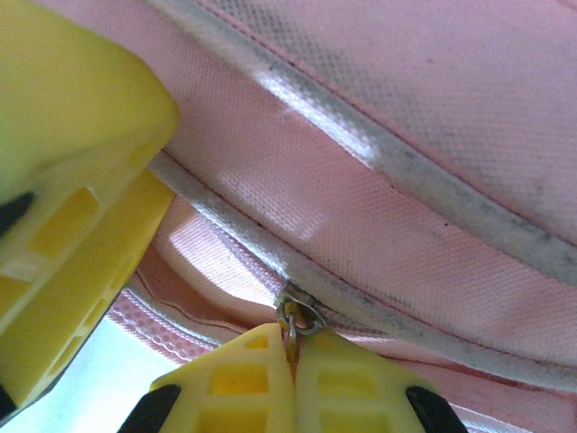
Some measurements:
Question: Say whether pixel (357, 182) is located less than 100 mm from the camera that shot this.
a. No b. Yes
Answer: b.

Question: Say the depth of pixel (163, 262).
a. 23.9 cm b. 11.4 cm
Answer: b.

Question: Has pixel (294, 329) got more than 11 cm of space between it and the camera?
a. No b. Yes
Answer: a.

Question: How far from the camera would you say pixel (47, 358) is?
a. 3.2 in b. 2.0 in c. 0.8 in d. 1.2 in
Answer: a.

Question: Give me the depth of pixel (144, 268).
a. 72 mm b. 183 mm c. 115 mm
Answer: c.

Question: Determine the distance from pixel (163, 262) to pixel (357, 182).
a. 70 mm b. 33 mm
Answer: a.

